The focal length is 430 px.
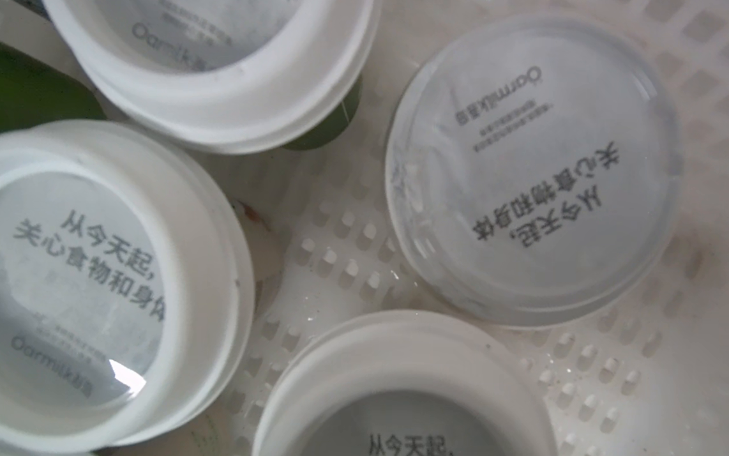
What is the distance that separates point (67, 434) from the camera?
92 mm

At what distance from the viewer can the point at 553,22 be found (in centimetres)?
10.3

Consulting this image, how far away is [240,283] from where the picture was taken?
0.099m

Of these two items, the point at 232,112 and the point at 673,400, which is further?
the point at 673,400

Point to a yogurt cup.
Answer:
(403,425)

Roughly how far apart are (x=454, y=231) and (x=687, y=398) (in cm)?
11.7

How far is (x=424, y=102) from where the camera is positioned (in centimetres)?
10.6

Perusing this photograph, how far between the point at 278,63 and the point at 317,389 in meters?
0.061

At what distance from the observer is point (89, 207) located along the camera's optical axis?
10.0 centimetres

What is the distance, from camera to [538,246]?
0.103 meters

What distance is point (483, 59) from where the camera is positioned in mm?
105

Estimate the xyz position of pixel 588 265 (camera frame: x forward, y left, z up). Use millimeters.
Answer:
(101, -55, -9)

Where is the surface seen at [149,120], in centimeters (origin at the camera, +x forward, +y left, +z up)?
(9.7, 4.5, 2.1)

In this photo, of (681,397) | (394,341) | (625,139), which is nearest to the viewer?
(394,341)

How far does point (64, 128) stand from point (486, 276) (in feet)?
0.322

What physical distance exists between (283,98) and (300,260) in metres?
0.083

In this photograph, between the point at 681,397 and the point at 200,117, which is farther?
the point at 681,397

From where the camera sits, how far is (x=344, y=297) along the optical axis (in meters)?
0.167
